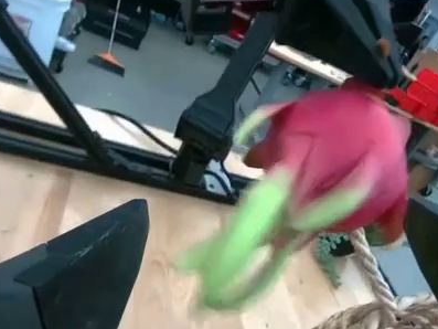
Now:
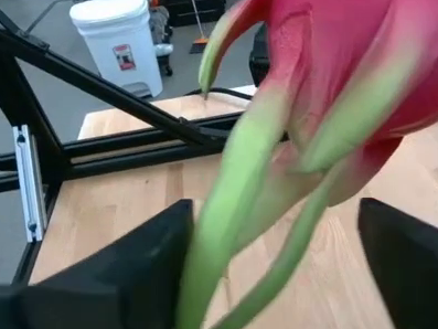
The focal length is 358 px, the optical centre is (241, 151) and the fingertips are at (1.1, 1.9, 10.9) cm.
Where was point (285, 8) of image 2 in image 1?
[298, 126]
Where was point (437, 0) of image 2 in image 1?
[381, 166]
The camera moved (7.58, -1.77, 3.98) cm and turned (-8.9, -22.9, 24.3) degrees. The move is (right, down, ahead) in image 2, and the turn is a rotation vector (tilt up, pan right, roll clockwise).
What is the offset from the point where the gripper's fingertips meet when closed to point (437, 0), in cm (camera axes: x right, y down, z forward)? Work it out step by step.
Match in image 1: (381, 166)
Lens distortion: small
Without the rotation = (381, 166) rotated by (8.9, 22.9, -24.3) degrees = (568, -8)
Shift in x = 568 − 437 = 131 px
Pixels from centre = 568 − 241 = 327 px
Depth = (focal length × move right − pixels from centre × move ahead) ÷ shift = (358 × 7.58 − 327 × 3.98) ÷ 131 = (2713.64 − 1301.46) ÷ 131 = 1412.18 ÷ 131 = 10.8 cm
Right of the camera = (x − centre x) × depth ÷ focal length = (437 − 241) × 10.8 ÷ 358 = 5.9 cm
Down from the camera = (y − centre y) × depth ÷ focal length = (0 − 151) × 10.8 ÷ 358 = -4.6 cm
From the fingertips = (right, down, depth) − fingertips = (5.9, -4.6, 10.8) − (1.1, 1.9, 10.9) = (4.8, -6.5, -0.1) cm
Would the fingertips close on that exact spot? no
